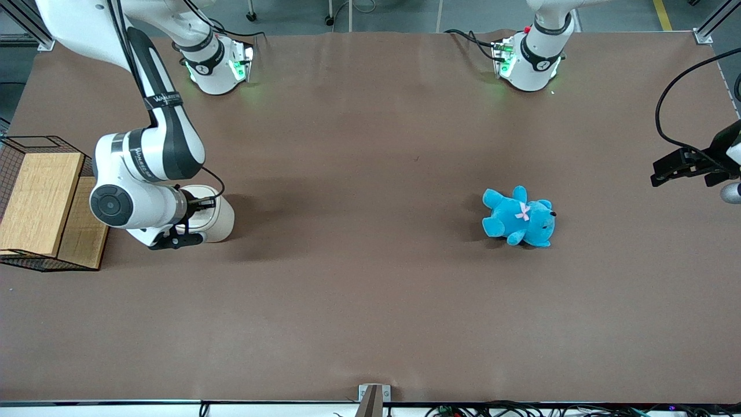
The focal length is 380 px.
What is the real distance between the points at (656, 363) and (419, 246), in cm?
66.7
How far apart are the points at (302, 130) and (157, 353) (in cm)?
75.9
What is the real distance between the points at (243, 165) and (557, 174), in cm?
97.3
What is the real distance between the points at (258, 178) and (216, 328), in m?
0.452
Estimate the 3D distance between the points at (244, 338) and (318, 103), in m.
0.763
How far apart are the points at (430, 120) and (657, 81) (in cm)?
78.7
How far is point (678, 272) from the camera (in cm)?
105.5
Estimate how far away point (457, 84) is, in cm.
129.7
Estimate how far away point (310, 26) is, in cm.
245.5
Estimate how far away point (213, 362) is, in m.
1.000
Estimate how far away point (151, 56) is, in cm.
62.8
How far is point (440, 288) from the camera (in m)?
1.053
